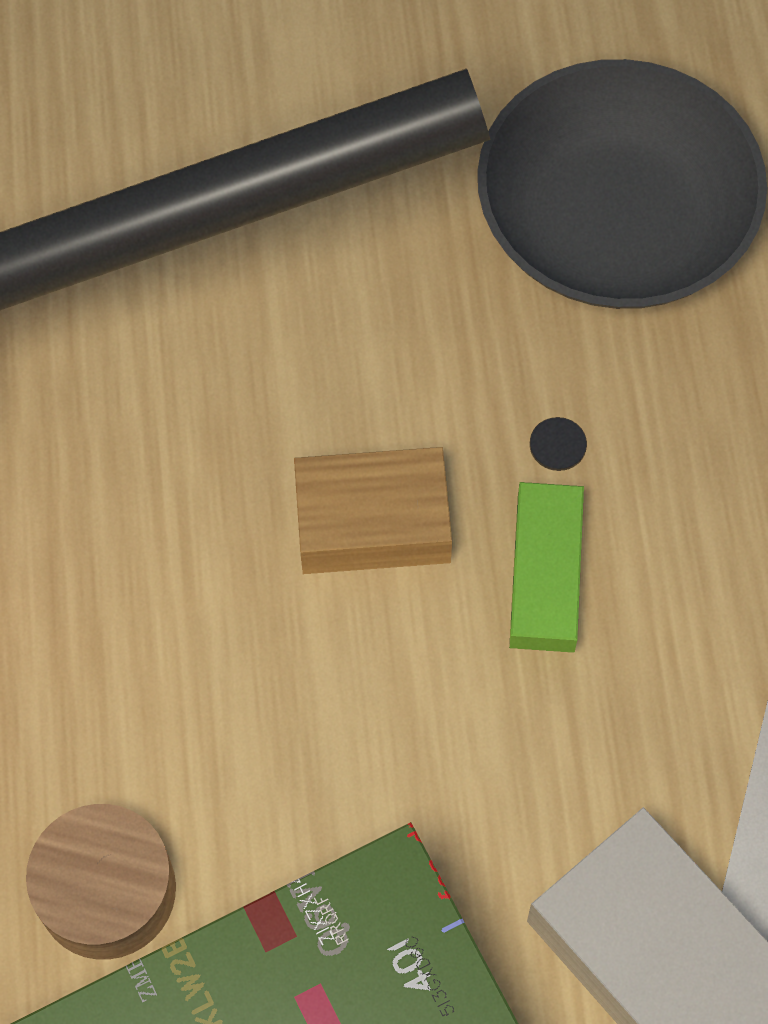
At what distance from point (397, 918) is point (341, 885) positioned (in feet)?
0.059

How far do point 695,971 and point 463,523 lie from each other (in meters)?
0.166

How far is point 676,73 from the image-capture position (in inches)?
29.16

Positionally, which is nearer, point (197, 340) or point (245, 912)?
point (245, 912)

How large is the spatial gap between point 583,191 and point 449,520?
14.0 centimetres

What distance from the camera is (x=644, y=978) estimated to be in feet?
2.022

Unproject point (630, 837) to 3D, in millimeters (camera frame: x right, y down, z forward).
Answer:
(73, 96, 633)

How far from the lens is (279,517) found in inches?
27.63

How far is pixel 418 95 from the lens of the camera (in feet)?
2.037

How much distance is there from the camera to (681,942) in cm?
62.0

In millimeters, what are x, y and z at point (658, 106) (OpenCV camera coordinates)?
(96, -141, 748)

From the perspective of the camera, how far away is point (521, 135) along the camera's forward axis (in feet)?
2.436

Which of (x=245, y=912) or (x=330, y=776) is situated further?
(x=330, y=776)

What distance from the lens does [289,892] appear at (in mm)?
591

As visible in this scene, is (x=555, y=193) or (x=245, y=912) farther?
(x=555, y=193)

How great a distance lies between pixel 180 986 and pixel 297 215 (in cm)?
28.6

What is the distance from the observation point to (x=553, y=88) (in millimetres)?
742

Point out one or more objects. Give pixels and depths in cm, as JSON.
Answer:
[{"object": "coin", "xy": [558, 443], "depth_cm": 71.0}, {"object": "bowl", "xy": [622, 183], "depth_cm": 74.7}]
